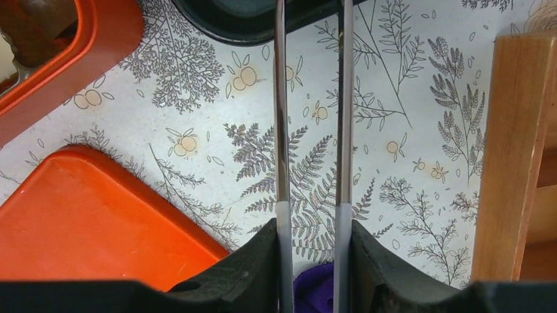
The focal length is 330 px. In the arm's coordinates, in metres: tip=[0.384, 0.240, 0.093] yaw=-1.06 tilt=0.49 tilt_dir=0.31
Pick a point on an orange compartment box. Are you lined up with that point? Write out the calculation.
Orange compartment box: pixel (107, 39)
Where the gripper would land: (302, 162)
Offset right in the image ≈ -0.092 m
Offset up in the image ≈ 0.079 m
Image right, in the arm's axes = (cos(yaw), sin(yaw)) = (cos(-1.06), sin(-1.06)) = (0.489, -0.872)
Image up, in the arm's axes = (-sin(yaw), cos(yaw)) = (0.872, 0.489)
Move = offset right × image right + offset up × image up = -0.092 × (0.489, -0.872) + 0.079 × (0.872, 0.489) = (0.024, 0.119) m
Target = tip + move = (0.384, 0.240) + (0.024, 0.119) = (0.408, 0.359) m
Distance to move = √(0.024² + 0.119²) = 0.121 m
Lined up (within 0.02 m)? 0.121 ≥ 0.02, so no
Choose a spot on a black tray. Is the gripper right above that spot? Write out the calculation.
Black tray: pixel (236, 22)
Where the gripper would land: (302, 162)
Offset right in the image ≈ -0.035 m
Offset up in the image ≈ 0.087 m
Image right, in the arm's axes = (cos(yaw), sin(yaw)) = (cos(-1.06), sin(-1.06)) = (0.489, -0.872)
Image up, in the arm's axes = (-sin(yaw), cos(yaw)) = (0.872, 0.489)
Move = offset right × image right + offset up × image up = -0.035 × (0.489, -0.872) + 0.087 × (0.872, 0.489) = (0.059, 0.073) m
Target = tip + move = (0.384, 0.240) + (0.059, 0.073) = (0.443, 0.313) m
Distance to move = √(0.059² + 0.073²) = 0.094 m
Lined up (within 0.02 m)? 0.094 ≥ 0.02, so no
